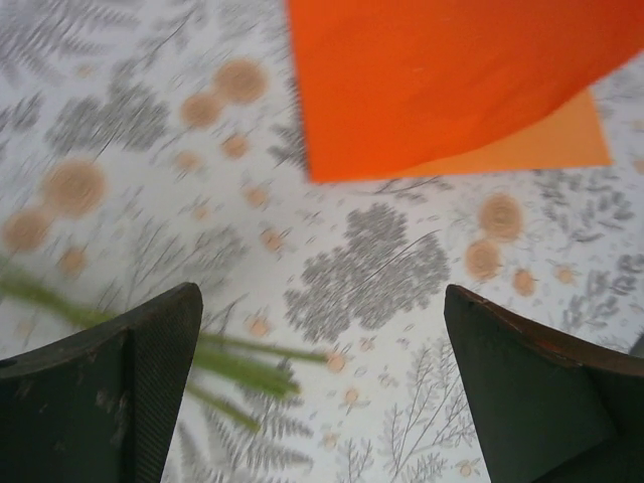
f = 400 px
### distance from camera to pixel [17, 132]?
Roughly 27.7 centimetres from the viewpoint.

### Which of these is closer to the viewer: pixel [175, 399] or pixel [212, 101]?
Closer: pixel [175, 399]

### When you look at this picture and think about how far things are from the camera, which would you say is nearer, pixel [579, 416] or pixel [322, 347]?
The closer one is pixel [579, 416].

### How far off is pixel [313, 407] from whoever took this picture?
Approximately 26.9 centimetres.

